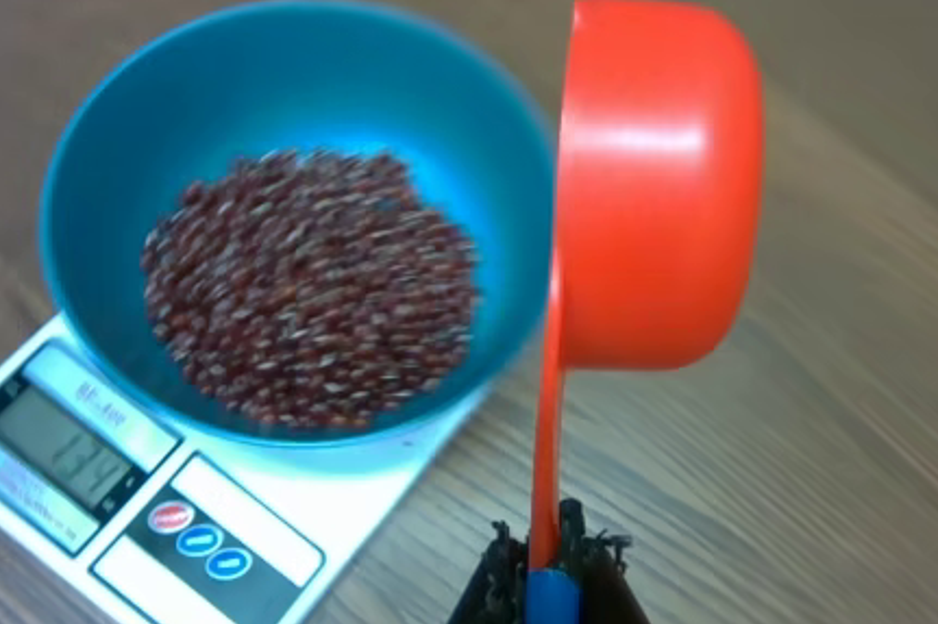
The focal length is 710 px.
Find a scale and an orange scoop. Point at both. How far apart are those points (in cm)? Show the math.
Scale: pixel (205, 531), depth ≈ 26.9 cm
Orange scoop: pixel (658, 168), depth ≈ 9.1 cm
Gap in the image plane ≈ 18.1 cm
Depth gap = 26.9 − 9.1 = 17.8 cm
Straight-line distance = √(gap in the image plane² + depth gap²) = √(18.1² + 17.8²) = 25.4 cm
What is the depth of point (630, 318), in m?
0.099
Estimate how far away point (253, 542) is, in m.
0.270
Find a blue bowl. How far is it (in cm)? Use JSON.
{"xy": [297, 72], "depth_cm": 28.2}
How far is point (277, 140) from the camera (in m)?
0.301
